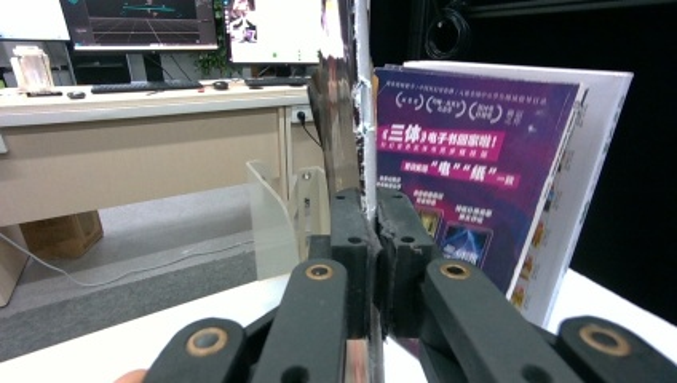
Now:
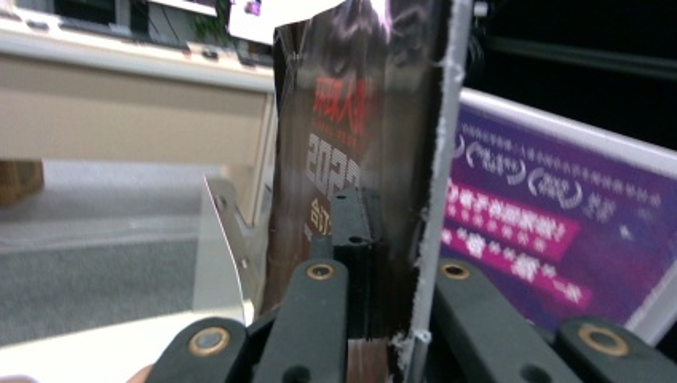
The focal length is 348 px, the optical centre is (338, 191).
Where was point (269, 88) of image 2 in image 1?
[280, 103]
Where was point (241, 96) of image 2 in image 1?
[256, 116]
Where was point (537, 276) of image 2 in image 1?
[486, 176]
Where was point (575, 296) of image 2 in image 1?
[510, 181]
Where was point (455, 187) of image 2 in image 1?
[424, 132]
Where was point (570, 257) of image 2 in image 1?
[504, 156]
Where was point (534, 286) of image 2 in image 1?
[485, 183]
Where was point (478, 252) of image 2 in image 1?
[446, 173]
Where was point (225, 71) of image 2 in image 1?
[237, 95]
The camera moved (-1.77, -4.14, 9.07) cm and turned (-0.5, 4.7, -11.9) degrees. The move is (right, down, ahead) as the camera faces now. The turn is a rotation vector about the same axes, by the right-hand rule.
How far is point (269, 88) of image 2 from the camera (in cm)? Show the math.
Same point in image 1: (280, 103)
Lens distortion: small
Corrected for the turn = (280, 103) rotated by (0.5, -4.7, 11.9) degrees = (270, 85)
Parallax in y = 85 − 88 = -3 px, too small to triangulate
Depth by eye ≈ 142.5 cm
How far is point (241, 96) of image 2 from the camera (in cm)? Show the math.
Same point in image 1: (256, 116)
Lens distortion: small
Corrected for the turn = (256, 116) rotated by (0.5, -4.7, 11.9) degrees = (243, 93)
Parallax in y = 93 − 96 = -3 px, too small to triangulate
Depth by eye ≈ 139.9 cm
